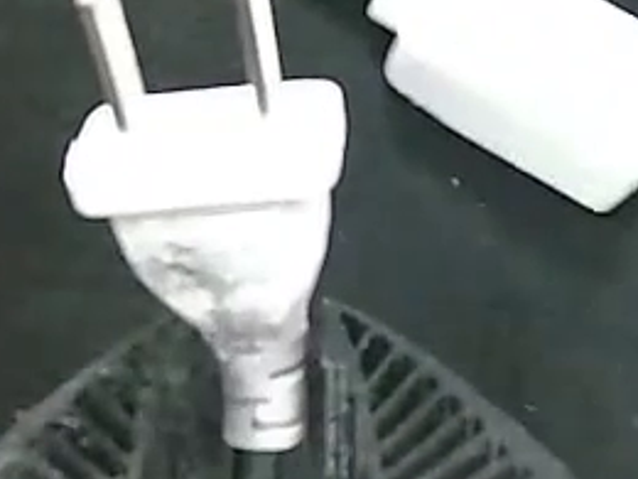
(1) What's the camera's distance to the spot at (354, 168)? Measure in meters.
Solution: ~0.198 m
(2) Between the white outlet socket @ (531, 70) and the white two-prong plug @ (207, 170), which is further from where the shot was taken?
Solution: the white outlet socket
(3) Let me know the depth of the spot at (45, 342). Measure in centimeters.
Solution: ~18.3 cm
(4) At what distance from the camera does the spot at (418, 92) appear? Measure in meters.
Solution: ~0.198 m
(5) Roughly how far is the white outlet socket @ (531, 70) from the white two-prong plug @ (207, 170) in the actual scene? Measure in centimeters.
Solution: ~10.1 cm
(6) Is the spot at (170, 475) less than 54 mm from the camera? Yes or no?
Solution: no
